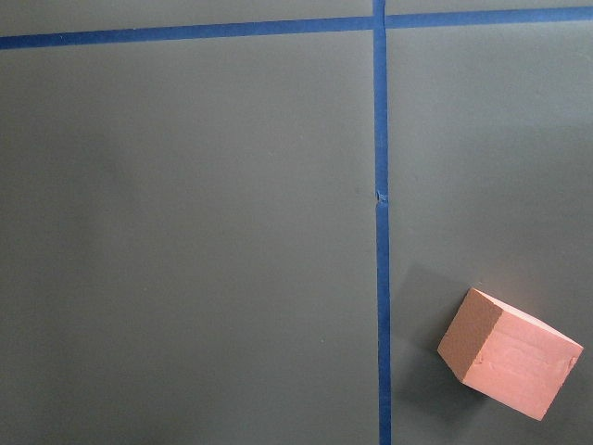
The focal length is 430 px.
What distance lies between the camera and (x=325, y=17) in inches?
12.87

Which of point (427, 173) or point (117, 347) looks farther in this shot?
point (117, 347)

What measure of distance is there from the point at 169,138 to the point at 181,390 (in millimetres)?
209

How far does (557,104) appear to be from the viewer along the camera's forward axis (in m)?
0.33

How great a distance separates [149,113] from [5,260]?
17.3 centimetres

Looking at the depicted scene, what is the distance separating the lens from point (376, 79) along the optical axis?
1.083 feet

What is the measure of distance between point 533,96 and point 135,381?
1.285ft

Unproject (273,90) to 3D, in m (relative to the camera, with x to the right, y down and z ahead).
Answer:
(-0.018, -0.104, 0.334)

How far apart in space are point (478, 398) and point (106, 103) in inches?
15.07

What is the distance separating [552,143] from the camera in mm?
330

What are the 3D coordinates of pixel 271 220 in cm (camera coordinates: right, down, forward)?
(-2.1, -0.4, 34.4)

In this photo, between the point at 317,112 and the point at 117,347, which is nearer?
the point at 317,112

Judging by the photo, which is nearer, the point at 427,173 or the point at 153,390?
the point at 427,173

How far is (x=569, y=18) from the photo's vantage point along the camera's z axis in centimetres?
32.0

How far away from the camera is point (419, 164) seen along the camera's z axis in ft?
1.10

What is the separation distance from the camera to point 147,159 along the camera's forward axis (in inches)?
13.50

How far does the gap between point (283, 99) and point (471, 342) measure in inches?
8.92

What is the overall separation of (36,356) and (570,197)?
453 millimetres

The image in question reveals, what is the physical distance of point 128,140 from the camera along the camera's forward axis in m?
0.34

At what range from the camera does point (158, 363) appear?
0.36 meters

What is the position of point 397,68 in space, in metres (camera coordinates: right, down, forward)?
(0.076, -0.120, 0.329)
